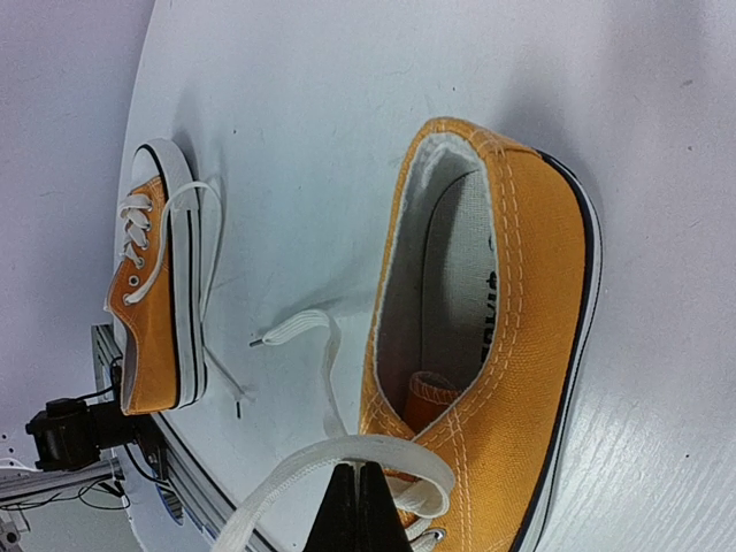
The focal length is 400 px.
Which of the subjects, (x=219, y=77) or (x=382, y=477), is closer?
(x=382, y=477)

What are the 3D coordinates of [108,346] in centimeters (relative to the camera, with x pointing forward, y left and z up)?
(55.6, 41.2, -11.5)

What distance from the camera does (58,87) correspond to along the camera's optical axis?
15.87 inches

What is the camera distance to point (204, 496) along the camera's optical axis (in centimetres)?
34.9

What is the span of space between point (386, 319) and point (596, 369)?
0.084 metres

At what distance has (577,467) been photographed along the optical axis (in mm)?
130

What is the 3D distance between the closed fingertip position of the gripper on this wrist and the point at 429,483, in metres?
0.026

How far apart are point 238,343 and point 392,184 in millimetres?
174

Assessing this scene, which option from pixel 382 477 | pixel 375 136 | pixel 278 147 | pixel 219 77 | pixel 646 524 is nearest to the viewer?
pixel 382 477

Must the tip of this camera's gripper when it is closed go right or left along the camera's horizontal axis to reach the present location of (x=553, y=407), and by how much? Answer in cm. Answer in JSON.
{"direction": "right", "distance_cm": 5.8}

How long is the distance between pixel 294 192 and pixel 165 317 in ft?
0.541

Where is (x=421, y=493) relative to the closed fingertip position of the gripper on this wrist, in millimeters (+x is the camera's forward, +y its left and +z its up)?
(15, -17, -16)

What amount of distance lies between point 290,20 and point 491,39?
15.4 centimetres

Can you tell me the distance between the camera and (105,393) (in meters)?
0.571

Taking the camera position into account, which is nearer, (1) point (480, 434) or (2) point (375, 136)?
(1) point (480, 434)

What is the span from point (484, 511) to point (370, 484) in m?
0.065

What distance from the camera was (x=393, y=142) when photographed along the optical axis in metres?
0.182

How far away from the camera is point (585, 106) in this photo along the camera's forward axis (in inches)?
4.82

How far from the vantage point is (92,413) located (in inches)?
15.98

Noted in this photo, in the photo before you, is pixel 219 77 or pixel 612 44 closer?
pixel 612 44

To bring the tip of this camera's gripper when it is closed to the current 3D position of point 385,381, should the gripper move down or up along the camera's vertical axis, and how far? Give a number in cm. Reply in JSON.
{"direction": "up", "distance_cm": 1.9}

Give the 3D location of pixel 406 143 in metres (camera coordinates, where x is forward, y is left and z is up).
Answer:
(0.178, -0.022, 0.063)

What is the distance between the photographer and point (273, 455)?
0.884 feet

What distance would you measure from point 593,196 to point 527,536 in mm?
132

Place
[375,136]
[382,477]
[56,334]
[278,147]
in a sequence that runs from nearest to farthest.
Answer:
[382,477]
[375,136]
[278,147]
[56,334]

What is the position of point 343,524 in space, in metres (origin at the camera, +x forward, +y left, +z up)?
(0.066, 0.003, -0.048)

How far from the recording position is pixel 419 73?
0.556 feet
